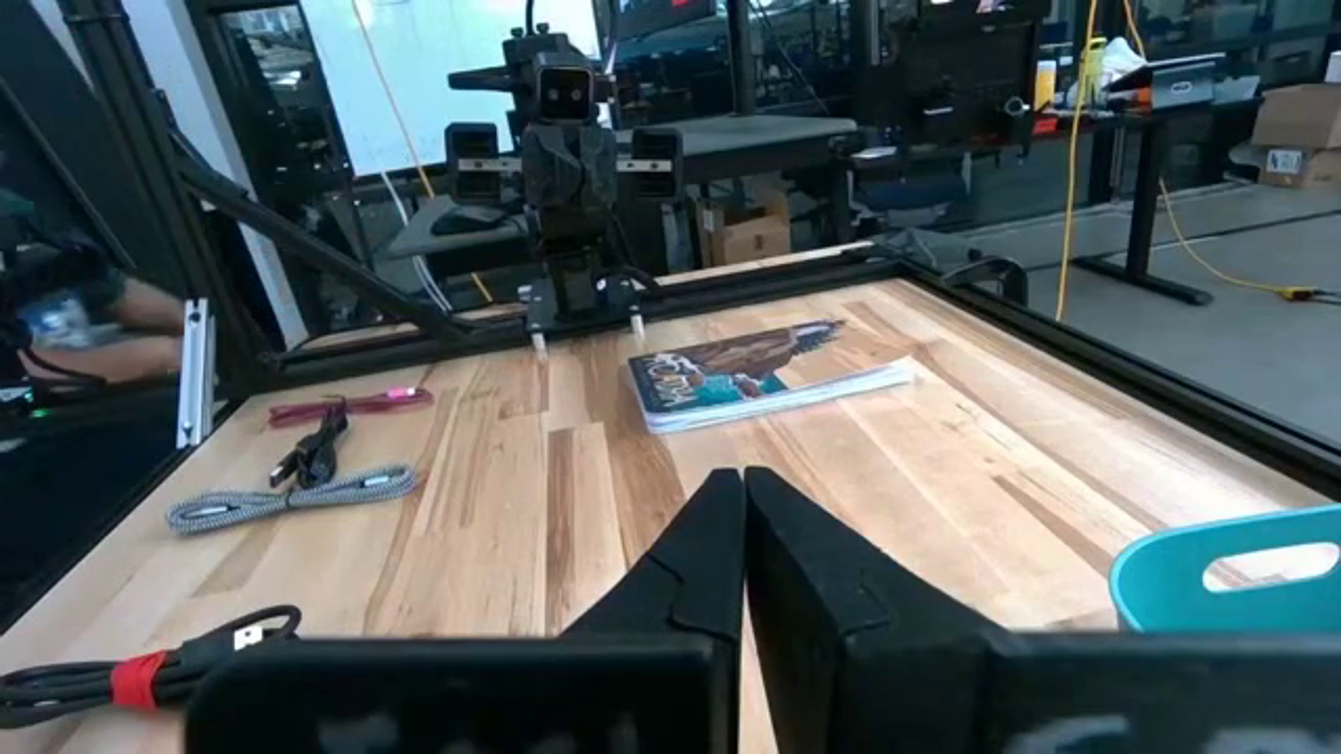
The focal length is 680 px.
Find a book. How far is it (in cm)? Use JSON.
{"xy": [723, 380], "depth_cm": 56.1}
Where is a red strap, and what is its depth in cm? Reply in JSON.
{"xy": [133, 671], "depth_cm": 30.6}
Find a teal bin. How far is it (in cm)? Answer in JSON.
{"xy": [1161, 597], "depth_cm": 24.0}
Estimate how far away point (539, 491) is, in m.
0.456
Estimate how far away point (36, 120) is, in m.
2.278
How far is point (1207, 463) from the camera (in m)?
0.388
